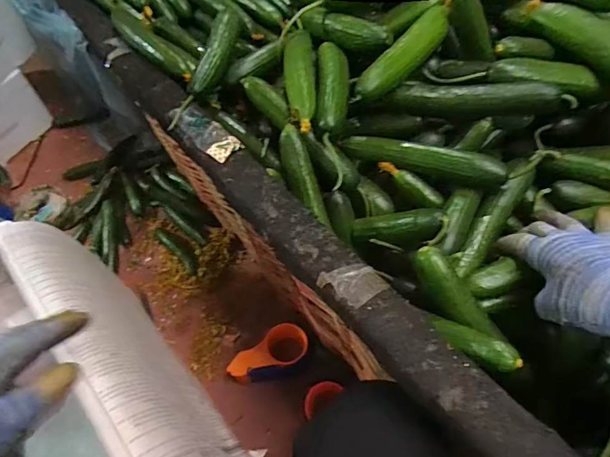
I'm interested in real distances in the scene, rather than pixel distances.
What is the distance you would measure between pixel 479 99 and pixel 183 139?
334mm

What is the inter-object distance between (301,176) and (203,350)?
534mm

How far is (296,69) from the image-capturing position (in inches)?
19.07

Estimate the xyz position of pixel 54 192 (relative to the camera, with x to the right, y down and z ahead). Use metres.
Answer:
(-0.462, -0.066, 0.760)

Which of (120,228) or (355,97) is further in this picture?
(120,228)

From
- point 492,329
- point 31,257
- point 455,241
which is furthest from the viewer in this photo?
point 31,257

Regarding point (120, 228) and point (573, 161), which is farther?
point (120, 228)

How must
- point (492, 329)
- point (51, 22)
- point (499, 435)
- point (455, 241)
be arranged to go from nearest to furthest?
point (499, 435), point (492, 329), point (455, 241), point (51, 22)

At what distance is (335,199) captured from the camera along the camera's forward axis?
479 millimetres

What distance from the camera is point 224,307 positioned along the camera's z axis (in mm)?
906

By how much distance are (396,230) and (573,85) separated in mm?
254

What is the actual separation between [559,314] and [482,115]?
9.47 inches

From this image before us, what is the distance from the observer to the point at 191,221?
1.03 m

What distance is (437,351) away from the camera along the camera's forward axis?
0.33m

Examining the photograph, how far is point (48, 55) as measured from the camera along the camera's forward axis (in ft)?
3.69

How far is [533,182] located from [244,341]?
24.13 inches

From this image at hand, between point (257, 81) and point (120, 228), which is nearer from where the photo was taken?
point (257, 81)

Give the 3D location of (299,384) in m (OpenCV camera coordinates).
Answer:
(-0.012, 0.300, 0.802)

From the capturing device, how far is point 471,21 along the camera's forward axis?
1.637 feet

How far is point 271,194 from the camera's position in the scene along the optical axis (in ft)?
1.38

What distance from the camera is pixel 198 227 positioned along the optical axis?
103.0cm

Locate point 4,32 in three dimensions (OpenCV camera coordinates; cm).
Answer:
(-71.9, -46.9, 98.7)

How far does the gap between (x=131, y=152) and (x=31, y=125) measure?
0.30 metres
